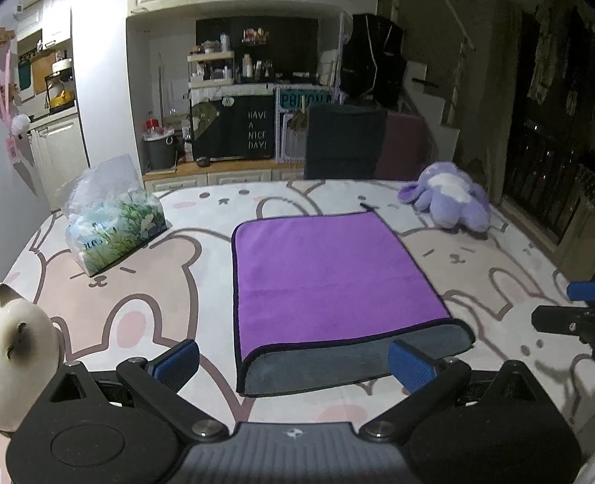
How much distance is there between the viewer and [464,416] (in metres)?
0.05

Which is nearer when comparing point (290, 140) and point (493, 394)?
point (493, 394)

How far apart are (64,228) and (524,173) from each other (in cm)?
334.7

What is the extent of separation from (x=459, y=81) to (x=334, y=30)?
3.593ft

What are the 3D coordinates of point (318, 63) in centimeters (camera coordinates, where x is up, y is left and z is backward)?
(147.4, -17.3, -209.4)

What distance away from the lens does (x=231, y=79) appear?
180.5cm

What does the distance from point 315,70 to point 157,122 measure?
1.31m

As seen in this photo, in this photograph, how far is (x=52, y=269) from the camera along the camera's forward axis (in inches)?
15.59

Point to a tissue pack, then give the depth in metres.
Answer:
(110, 222), 0.396 metres

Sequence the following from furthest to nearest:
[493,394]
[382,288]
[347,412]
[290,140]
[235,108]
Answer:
[290,140] > [235,108] > [382,288] > [347,412] > [493,394]

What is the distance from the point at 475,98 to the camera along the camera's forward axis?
234.0 centimetres

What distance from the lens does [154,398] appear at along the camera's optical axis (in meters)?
0.07

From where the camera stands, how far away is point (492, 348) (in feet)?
1.05

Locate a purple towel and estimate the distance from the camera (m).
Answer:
(329, 273), 0.422 m

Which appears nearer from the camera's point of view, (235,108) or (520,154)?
(235,108)

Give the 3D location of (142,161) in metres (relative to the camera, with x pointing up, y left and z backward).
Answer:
(0.625, 1.141, -1.919)

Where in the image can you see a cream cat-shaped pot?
[15,345]

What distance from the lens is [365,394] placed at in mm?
274

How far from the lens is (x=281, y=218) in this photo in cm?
53.8

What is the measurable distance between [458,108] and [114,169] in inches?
105.55

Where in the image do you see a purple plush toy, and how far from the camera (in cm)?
(447, 199), 54.7 cm
